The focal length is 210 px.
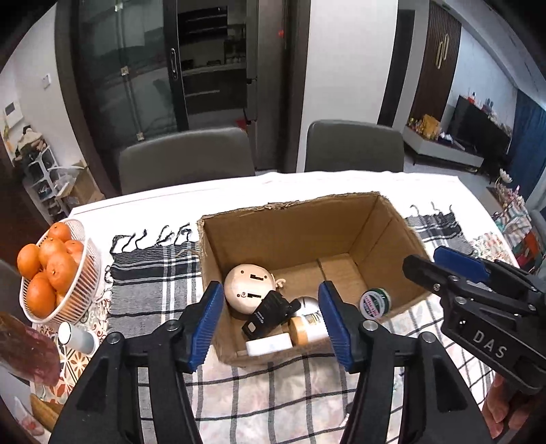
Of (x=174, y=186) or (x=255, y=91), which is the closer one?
(x=174, y=186)

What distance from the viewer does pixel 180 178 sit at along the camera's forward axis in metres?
0.50

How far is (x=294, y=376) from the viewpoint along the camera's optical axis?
0.781 feet

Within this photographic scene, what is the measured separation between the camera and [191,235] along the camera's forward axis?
0.39 meters

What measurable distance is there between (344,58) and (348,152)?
2.878 ft

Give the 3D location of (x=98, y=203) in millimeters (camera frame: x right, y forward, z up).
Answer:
(-503, 456, 85)

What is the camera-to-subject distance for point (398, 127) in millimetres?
2184

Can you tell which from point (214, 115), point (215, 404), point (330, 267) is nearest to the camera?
point (215, 404)

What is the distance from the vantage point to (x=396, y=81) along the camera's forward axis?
189.6 centimetres

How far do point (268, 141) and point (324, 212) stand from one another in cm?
145.7

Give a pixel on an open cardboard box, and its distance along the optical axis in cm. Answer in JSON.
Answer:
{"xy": [293, 236], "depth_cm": 27.5}

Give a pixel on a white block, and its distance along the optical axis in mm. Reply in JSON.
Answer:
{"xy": [270, 345], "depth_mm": 222}

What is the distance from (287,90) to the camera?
43.93 inches

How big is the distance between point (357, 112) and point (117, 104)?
1631mm

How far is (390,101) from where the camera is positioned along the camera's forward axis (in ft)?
7.18

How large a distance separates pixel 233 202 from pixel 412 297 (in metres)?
0.38

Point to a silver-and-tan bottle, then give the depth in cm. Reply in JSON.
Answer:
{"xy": [309, 324], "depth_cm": 23.4}

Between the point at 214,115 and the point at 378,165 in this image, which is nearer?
the point at 378,165

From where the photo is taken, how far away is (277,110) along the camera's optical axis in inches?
52.37

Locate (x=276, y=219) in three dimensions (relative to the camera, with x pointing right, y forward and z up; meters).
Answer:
(0.007, 0.241, 0.014)

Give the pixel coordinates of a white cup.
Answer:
(76, 337)

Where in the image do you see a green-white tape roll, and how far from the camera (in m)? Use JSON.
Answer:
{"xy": [374, 301], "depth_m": 0.263}
